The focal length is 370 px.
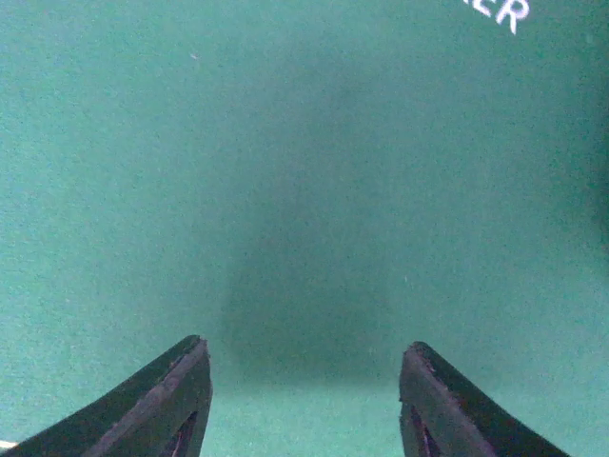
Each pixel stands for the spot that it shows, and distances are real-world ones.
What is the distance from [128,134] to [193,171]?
0.071 feet

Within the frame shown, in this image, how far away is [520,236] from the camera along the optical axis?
113mm

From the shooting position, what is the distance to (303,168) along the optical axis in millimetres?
110

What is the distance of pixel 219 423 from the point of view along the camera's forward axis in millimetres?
107

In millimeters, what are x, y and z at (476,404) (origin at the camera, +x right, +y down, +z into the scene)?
(29, 29, 62)

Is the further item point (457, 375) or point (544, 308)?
point (544, 308)

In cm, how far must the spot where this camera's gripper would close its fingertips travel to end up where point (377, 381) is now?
2.7

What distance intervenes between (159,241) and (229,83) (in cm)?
5.1

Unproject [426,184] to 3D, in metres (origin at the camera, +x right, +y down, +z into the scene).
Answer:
(0.037, -0.013, 0.112)

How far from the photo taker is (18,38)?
10.7cm

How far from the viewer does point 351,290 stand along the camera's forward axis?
0.11 meters

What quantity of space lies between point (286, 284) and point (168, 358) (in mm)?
41

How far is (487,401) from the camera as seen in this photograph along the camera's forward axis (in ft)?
0.21

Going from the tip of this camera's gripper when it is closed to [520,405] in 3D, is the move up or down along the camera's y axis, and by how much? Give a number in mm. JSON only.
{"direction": "down", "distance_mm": 20}

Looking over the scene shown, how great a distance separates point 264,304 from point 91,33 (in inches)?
3.70

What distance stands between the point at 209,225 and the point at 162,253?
0.02 meters

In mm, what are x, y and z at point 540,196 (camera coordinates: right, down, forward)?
(73, -10, 114)

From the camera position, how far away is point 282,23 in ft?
0.36

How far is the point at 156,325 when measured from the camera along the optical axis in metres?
0.11

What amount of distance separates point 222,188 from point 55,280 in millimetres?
54

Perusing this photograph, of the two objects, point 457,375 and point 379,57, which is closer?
point 457,375

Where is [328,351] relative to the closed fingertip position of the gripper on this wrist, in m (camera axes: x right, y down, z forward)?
(0.006, 0.002, 0.014)

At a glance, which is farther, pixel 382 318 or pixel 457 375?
pixel 382 318

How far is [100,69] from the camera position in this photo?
10.8 centimetres

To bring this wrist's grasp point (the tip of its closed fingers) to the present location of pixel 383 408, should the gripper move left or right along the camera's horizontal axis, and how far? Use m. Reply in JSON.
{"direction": "right", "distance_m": 0.022}
